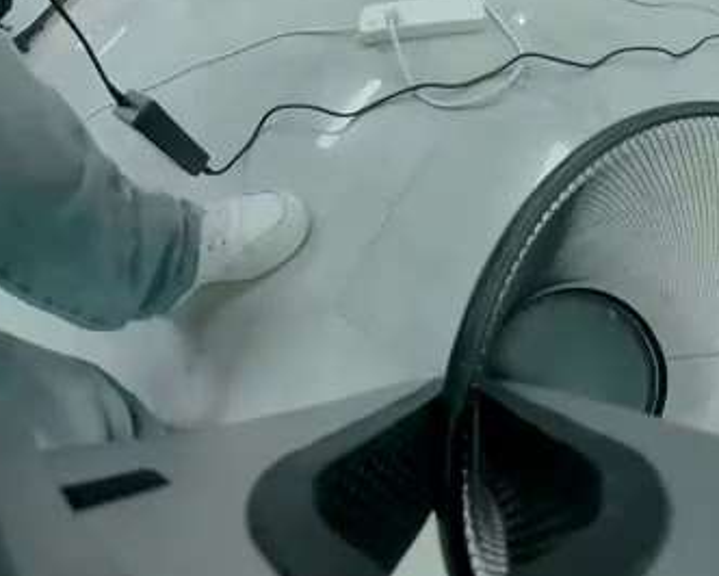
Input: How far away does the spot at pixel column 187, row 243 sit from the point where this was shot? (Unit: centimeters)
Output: 37.3 centimeters
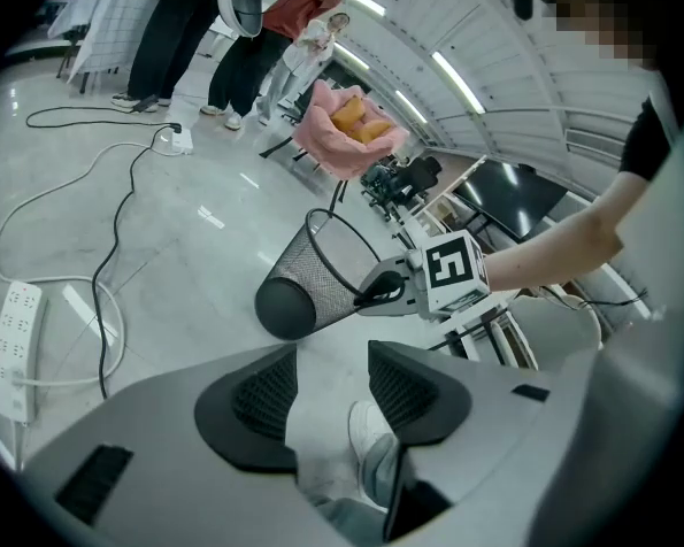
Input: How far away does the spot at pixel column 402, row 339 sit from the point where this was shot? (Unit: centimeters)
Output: 86.0 centimeters
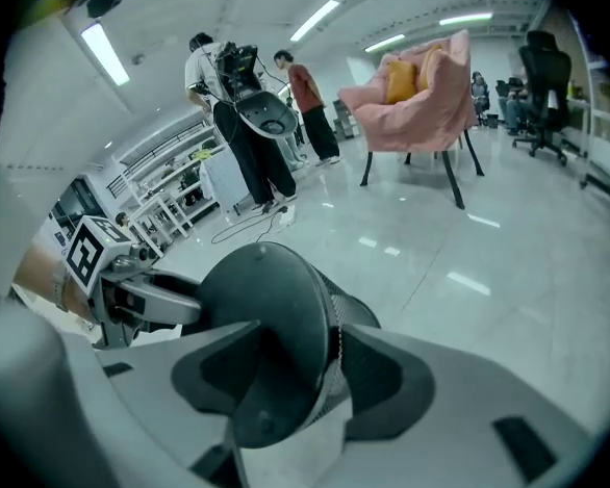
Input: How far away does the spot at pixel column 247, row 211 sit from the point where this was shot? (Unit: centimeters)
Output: 157.2 centimeters
